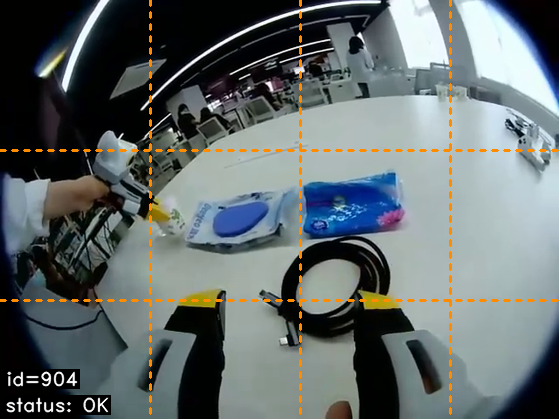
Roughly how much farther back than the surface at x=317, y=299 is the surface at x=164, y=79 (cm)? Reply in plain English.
It's 274.0 centimeters deeper.
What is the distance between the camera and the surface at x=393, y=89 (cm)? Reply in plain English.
About 138.8 centimeters.
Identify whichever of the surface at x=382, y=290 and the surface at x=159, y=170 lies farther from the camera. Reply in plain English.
The surface at x=159, y=170 is further.
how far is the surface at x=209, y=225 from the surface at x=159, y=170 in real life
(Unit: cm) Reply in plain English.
Roughly 553.3 centimeters in a straight line.
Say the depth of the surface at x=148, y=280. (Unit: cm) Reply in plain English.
It's 27.5 centimeters away.
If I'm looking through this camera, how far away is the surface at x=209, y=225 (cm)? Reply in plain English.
Estimated at 32.7 centimeters.
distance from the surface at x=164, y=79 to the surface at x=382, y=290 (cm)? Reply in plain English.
~543.5 centimeters
